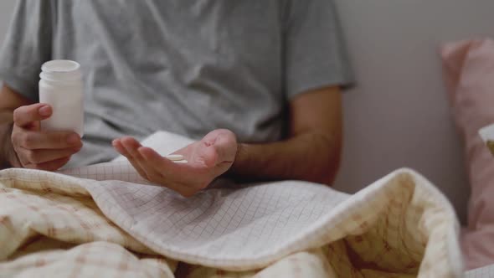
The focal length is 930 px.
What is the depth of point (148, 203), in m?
1.06
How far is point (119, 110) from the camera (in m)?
1.34
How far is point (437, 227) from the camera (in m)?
0.90
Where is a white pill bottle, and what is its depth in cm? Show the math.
Location: (63, 95)
Opposite edges: (58, 59), (67, 131)
Span in pixels = sqrt((67 - 58)**2 + (131 - 59)**2) = 73 px
Real span ~ 8.3 cm
Distance = focal length * real span / span in pixels = 930 * 8.3 / 73 = 105.7 cm
